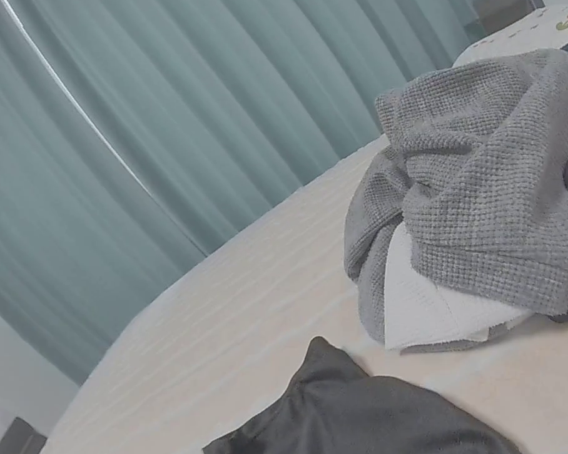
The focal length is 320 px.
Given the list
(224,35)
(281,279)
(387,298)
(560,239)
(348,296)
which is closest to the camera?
(560,239)

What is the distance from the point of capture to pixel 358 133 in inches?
53.56

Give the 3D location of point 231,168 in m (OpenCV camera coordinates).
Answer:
(-0.227, -0.253, 1.450)

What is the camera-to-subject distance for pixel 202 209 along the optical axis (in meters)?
1.52

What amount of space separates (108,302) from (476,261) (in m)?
1.98

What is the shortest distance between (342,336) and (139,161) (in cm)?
146.7

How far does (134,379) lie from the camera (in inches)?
24.20

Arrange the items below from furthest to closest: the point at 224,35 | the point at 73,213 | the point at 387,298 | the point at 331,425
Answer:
the point at 73,213, the point at 224,35, the point at 387,298, the point at 331,425

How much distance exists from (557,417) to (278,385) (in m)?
0.21

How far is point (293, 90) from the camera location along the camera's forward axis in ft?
4.39

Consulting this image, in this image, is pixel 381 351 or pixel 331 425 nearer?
pixel 331 425

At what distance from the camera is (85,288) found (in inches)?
68.41

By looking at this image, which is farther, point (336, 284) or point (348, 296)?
point (336, 284)

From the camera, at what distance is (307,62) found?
1306mm

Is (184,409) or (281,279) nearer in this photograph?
(184,409)

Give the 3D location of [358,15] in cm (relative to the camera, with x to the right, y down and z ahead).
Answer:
(25.7, -87.9, 123.9)

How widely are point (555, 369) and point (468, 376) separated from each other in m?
0.05

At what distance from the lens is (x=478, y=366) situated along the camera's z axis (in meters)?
0.14

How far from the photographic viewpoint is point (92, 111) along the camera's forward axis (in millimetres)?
1435

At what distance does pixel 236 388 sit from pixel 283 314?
0.10 m

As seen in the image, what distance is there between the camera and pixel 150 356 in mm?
667

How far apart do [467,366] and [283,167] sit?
4.343ft

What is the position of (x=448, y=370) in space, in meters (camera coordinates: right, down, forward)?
(0.093, 0.080, 0.156)
